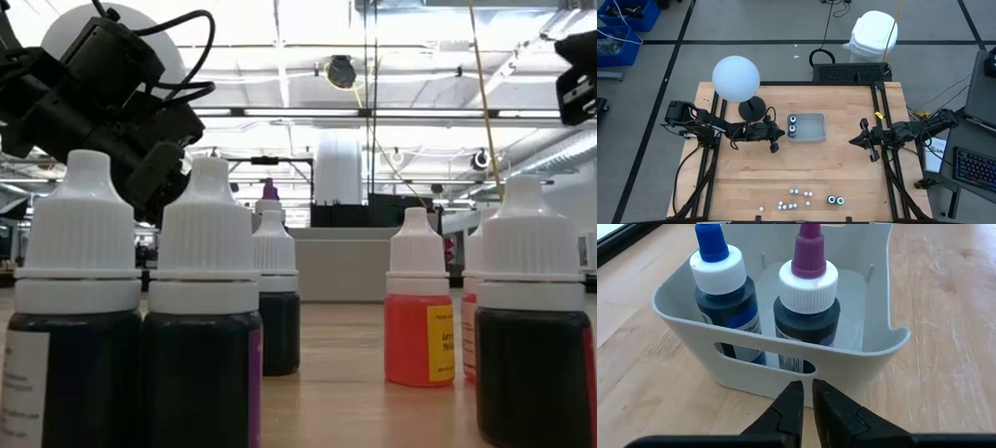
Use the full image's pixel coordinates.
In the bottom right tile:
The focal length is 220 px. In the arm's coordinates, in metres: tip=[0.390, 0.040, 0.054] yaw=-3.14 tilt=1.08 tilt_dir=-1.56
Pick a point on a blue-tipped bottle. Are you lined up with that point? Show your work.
Blue-tipped bottle: pixel (722, 289)
Spot straight below the gripper: (800, 431)
Error right in the image: about -0.042 m
Error up in the image: about 0.039 m
Image right, in the arm's axes = (cos(yaw), sin(yaw)) = (cos(-3.14), sin(-3.14)) = (-1.000, -0.002)
Image up, in the arm's axes = (-sin(yaw), cos(yaw)) = (0.002, -1.000)
Move = error right * image right + error up * image up = -0.042 * (-1.000, -0.002) + 0.039 * (0.002, -1.000) = (0.042, -0.039) m
New position = tip + move = (0.390, 0.040) + (0.042, -0.039) = (0.432, 0.001) m
Length of the move = sqrt(0.042^2 + (-0.039)^2) = 0.057 m
Lined up (within 0.02 m)? 0.057 >= 0.02, so no
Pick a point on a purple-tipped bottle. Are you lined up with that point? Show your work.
Purple-tipped bottle: pixel (808, 296)
Spot straight below the gripper: (800, 431)
Error right in the image: about 0.000 m
Error up in the image: about 0.024 m
Image right, in the arm's axes = (cos(yaw), sin(yaw)) = (cos(-3.14), sin(-3.14)) = (-1.000, -0.002)
Image up, in the arm's axes = (-sin(yaw), cos(yaw)) = (0.002, -1.000)
Move = error right * image right + error up * image up = 0.000 * (-1.000, -0.002) + 0.024 * (0.002, -1.000) = (0.000, -0.024) m
New position = tip + move = (0.390, 0.040) + (0.000, -0.024) = (0.390, 0.016) m
Length of the move = sqrt(0.000^2 + (-0.024)^2) = 0.024 m
Lined up (within 0.02 m)? 0.024 >= 0.02, so no
